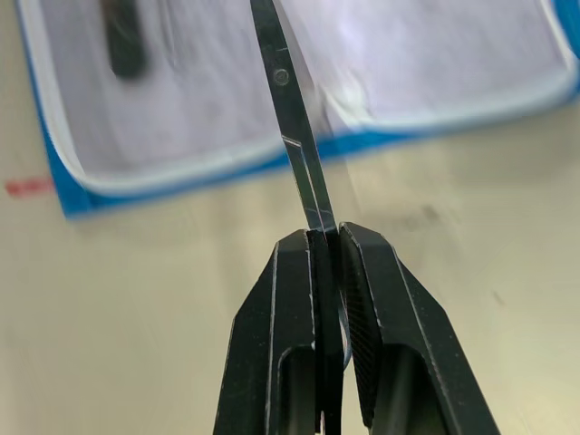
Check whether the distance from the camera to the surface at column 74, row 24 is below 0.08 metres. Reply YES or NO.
NO

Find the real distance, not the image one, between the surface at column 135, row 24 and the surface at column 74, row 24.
~0.021 metres

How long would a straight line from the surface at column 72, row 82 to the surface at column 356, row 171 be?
It's about 0.105 metres.

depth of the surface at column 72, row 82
0.124 metres.

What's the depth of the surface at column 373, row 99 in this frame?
Maybe 0.129 metres.

